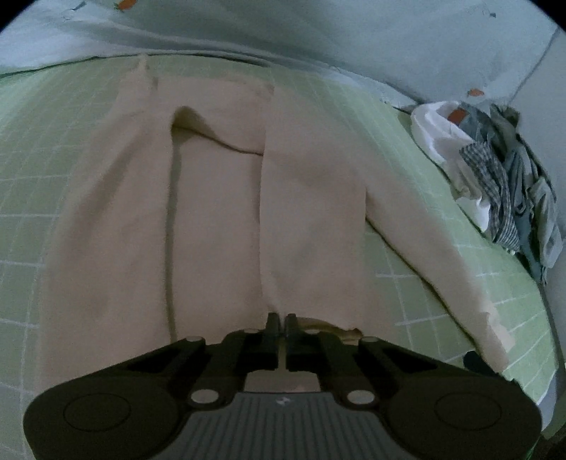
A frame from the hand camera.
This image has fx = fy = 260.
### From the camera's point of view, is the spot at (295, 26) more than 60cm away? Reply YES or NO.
NO.

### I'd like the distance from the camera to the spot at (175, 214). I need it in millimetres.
193mm.

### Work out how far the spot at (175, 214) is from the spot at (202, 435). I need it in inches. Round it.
7in.

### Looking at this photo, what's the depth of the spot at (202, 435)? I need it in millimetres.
43mm.

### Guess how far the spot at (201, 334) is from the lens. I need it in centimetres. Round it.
16cm.

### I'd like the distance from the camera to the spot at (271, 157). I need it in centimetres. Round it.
25cm.

